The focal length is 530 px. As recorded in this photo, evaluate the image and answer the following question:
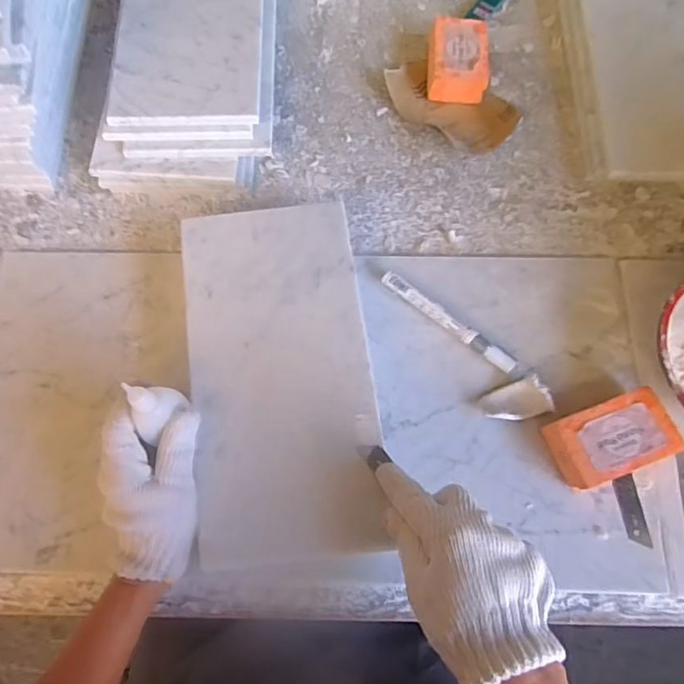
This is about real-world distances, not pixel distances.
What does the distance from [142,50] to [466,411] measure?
493 millimetres

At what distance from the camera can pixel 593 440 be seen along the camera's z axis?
45.7 cm

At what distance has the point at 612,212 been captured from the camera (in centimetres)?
58.4

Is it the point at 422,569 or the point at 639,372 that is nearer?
the point at 422,569

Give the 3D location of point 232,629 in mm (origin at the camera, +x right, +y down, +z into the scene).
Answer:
(-106, 276, 479)

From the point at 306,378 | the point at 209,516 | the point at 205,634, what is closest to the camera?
the point at 209,516

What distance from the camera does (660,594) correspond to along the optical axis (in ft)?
1.519

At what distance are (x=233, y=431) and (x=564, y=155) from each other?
1.527 ft

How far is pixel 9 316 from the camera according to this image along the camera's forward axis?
1.593 ft

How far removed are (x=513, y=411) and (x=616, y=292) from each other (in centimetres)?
16.9

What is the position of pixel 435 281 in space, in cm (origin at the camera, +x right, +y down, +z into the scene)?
(8.8, -5.7, 53.6)

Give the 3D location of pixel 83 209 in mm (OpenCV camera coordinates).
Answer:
(-281, -142, 546)

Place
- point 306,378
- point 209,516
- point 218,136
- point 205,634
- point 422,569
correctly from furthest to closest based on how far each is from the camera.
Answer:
point 218,136 → point 205,634 → point 306,378 → point 209,516 → point 422,569

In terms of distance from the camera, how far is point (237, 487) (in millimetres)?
399

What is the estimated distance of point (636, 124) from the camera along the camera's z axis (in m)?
0.598

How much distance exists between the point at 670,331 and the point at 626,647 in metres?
1.187

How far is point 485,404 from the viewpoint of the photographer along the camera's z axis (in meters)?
0.481

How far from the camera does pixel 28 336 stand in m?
0.479

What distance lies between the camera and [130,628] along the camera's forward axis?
13.96 inches

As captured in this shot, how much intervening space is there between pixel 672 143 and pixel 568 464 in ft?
1.171

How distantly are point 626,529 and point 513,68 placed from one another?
50.9cm

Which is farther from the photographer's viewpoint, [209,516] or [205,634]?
[205,634]

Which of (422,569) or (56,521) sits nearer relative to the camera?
(422,569)
